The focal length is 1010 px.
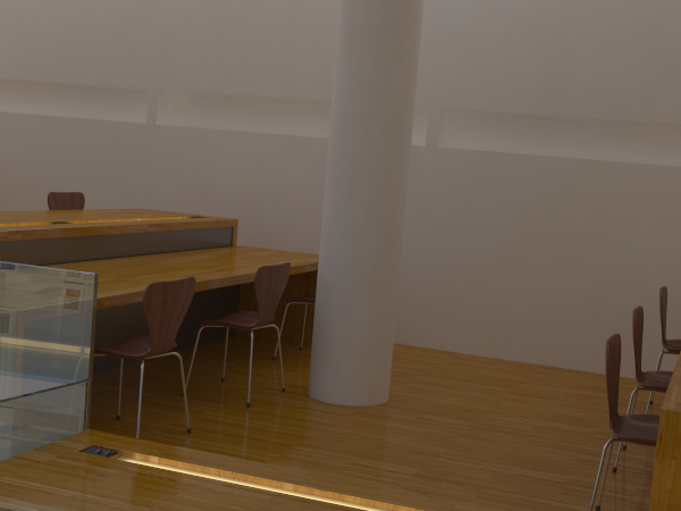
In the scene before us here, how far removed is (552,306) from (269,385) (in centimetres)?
215

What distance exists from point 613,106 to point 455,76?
1.07m

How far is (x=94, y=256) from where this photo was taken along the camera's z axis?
5374 millimetres

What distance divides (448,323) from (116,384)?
8.26 feet

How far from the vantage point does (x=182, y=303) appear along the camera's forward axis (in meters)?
4.25

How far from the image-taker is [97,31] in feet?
25.5

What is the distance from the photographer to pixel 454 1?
6.72 m

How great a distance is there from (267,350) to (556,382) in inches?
71.8

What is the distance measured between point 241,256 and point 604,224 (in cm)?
234

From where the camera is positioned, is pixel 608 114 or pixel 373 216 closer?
pixel 373 216

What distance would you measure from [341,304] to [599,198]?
2.23 m

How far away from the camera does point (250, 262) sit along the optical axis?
584cm

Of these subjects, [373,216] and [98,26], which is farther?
[98,26]

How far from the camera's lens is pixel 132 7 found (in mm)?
7641

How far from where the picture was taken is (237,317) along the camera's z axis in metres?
5.30

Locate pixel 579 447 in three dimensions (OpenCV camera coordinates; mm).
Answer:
(1116, 899, 4647)

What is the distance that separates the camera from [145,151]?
25.2ft

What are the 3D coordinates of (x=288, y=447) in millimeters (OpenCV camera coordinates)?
(-219, 820, 4304)

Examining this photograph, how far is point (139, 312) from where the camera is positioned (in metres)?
5.73

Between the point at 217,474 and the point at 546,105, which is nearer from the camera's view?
the point at 217,474

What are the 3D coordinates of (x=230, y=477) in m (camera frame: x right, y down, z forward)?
(-0.34, 0.70, 3.19)

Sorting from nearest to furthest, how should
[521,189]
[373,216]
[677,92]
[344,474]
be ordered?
[344,474], [373,216], [677,92], [521,189]

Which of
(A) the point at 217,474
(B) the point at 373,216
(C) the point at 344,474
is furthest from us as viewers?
(B) the point at 373,216
